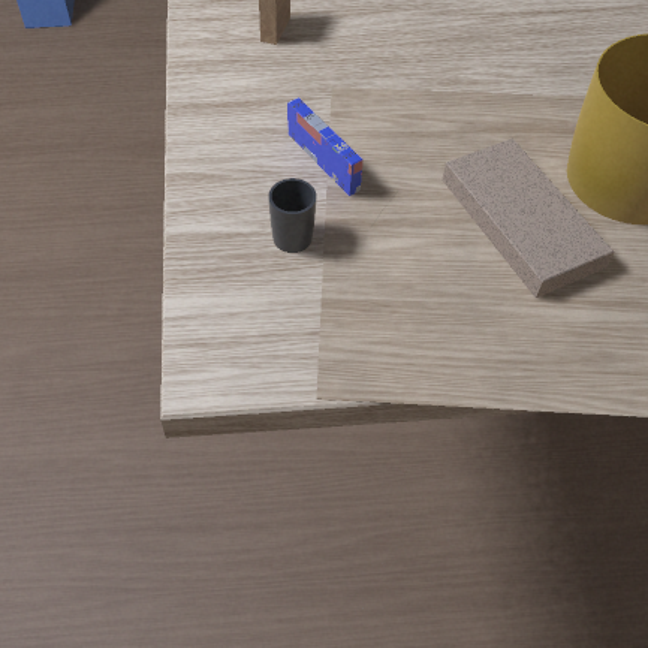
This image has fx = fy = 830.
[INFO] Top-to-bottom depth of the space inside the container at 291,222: 3.8 cm
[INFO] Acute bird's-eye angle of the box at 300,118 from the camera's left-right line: 54 degrees
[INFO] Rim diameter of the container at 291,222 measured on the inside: 2.8 cm
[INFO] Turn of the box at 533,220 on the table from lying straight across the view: 63 degrees
